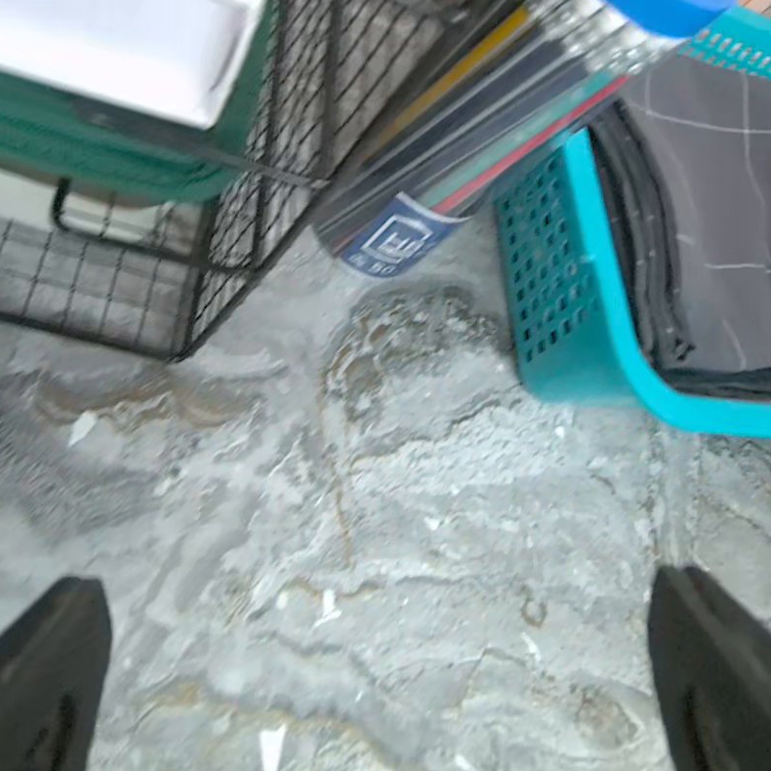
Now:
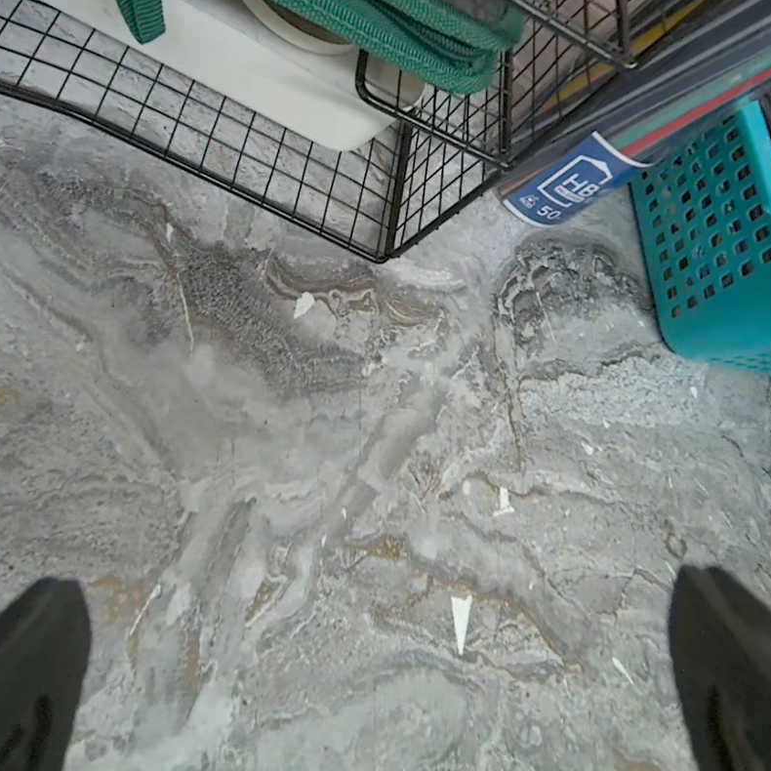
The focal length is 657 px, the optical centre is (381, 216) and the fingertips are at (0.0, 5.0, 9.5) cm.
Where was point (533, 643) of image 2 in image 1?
[360, 762]
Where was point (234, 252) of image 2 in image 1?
out of view
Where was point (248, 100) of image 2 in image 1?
out of view
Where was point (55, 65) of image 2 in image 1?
out of view
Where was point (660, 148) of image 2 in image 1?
[475, 201]
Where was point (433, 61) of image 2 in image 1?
[151, 173]
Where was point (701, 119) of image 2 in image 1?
[508, 170]
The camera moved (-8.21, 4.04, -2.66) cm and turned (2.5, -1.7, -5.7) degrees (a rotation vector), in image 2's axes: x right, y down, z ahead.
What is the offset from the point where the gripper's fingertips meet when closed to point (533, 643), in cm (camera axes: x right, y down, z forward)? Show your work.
In image 1: (360, 762)
Lens distortion: small
With the camera's turn undone = (360, 762) rotated by (-2.5, 1.7, 5.7) degrees = (321, 807)
Disparity in x = 321 − 533 = -212 px
Pixels from centre = 321 − 381 = -60 px
Depth = (focal length × move right − pixels from centre × move ahead) ÷ disparity = (657 × (-8.21) − (-60) × (-2.66)) ÷ (-212) = (-5393.97 − 159.6) ÷ (-212) = -5553.57 ÷ (-212) = 26.2 cm
Right of the camera ≈ 6.1 cm
Down from the camera ≈ 15.9 cm
Offset = (right, down, depth) − fingertips = (6.1, 15.9, 26.2) − (0.0, 5.0, 9.5) = (6.1, 10.9, 16.7) cm
Between the fingers? no
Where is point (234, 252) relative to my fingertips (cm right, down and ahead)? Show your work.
In image 1: out of view, so can't triangulate
Estimated depth ≈ 27.3 cm
Right of the camera = (x − centre x) × depth ÷ focal length = (234 − 381) × 27.3 ÷ 657 = -6.1 cm
Down from the camera = (y − centre y) × depth ÷ focal length = (252 − 216) × 27.3 ÷ 657 = 1.5 cm
Offset = (right, down, depth) − fingertips = (-6.1, 1.5, 27.3) − (0.0, 5.0, 9.5) = (-6.1, -3.5, 17.8) cm
Between the fingers? no
